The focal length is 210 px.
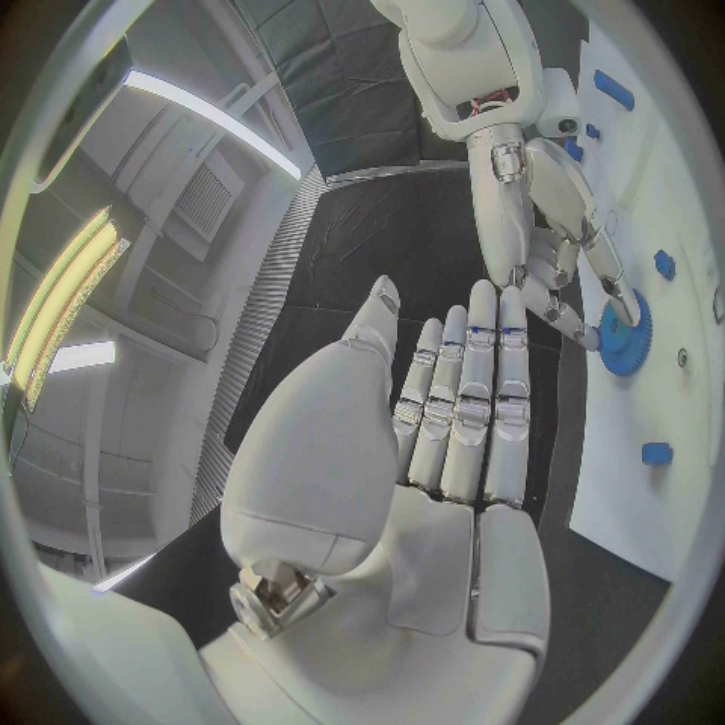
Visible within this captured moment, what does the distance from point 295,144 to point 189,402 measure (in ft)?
8.190

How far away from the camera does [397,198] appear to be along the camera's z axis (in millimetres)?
961

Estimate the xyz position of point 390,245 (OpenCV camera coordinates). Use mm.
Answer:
(116, -450, 895)

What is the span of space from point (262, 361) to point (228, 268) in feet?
3.570

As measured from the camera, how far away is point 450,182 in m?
0.867

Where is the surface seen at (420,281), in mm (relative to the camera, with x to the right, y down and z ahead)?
(223, -272, 790)

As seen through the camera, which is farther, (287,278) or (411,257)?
(287,278)

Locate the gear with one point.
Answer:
(621, 330)

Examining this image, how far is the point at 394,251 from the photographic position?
2.876 feet

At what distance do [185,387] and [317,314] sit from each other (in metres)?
1.350

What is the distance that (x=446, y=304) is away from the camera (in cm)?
72.5

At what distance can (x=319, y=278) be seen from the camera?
3.365 feet

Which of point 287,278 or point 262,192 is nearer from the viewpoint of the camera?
point 287,278

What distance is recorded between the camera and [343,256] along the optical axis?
99.4 centimetres

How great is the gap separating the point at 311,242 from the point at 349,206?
0.288 meters

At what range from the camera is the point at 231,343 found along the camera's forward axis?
1.260 metres

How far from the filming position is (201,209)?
1.310m

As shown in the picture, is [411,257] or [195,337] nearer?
[411,257]
